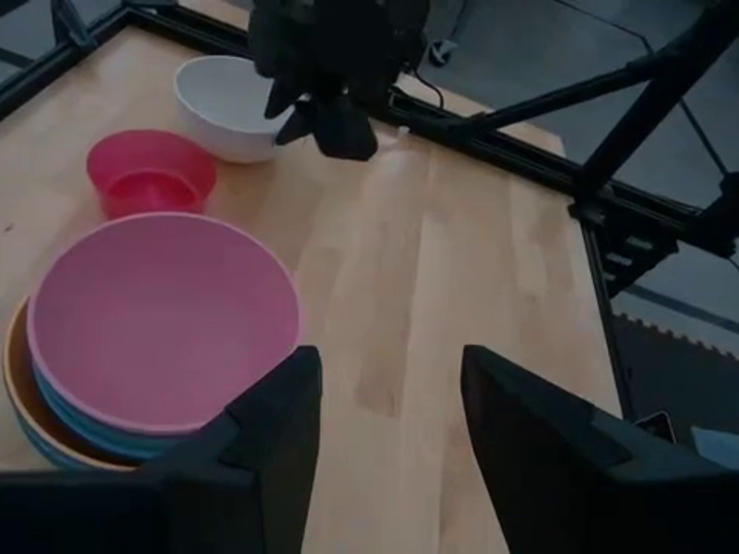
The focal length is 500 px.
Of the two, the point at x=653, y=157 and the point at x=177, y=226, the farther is the point at x=653, y=157.
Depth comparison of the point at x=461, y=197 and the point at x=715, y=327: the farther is the point at x=715, y=327.
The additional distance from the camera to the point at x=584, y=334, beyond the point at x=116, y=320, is 318 millimetres.
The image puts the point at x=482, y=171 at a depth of 759 millimetres.
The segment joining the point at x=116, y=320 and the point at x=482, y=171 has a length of 601 millimetres.
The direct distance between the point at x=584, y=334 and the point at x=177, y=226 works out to 489 millimetres.
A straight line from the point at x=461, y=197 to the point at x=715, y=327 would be 1929 millimetres long.
